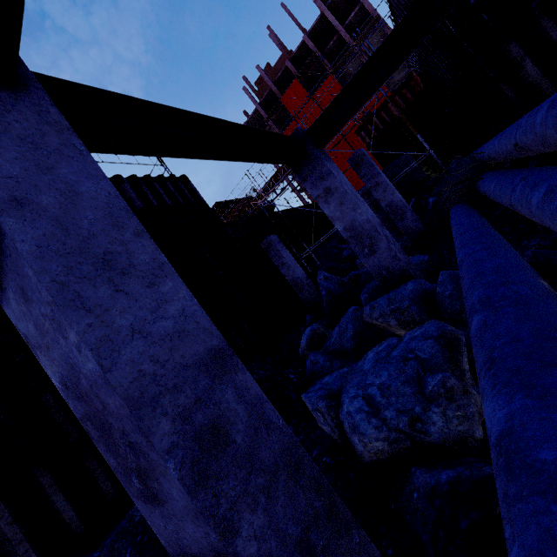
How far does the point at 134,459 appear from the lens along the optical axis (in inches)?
50.3

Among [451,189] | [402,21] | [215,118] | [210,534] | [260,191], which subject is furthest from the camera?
[260,191]

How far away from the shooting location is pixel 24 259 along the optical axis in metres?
1.18

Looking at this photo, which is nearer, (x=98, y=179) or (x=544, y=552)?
(x=544, y=552)

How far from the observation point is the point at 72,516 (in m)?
4.03

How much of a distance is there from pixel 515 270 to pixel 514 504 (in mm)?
2261

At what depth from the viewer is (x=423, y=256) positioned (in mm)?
7828

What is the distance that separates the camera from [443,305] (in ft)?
13.4

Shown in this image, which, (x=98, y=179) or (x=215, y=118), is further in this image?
(x=215, y=118)

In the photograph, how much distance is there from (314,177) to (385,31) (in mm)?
49783

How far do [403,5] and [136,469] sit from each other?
1181 cm

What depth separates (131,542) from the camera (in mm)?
3129

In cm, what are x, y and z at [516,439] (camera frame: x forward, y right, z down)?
(115, 99, 67)

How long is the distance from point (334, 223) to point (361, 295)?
2.51 m

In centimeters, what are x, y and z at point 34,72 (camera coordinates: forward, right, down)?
(192, -169, -142)

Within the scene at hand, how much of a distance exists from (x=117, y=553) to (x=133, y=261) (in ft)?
12.3

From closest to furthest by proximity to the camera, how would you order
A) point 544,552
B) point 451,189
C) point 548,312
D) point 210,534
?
point 544,552 < point 210,534 < point 548,312 < point 451,189

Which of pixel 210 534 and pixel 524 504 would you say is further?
pixel 210 534

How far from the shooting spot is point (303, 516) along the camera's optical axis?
138 cm

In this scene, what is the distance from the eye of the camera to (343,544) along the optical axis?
4.73ft

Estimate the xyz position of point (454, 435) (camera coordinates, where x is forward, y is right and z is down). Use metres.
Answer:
(2.38, 1.51, 1.34)

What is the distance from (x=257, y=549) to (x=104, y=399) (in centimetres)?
91

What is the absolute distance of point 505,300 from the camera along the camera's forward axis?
2094 millimetres
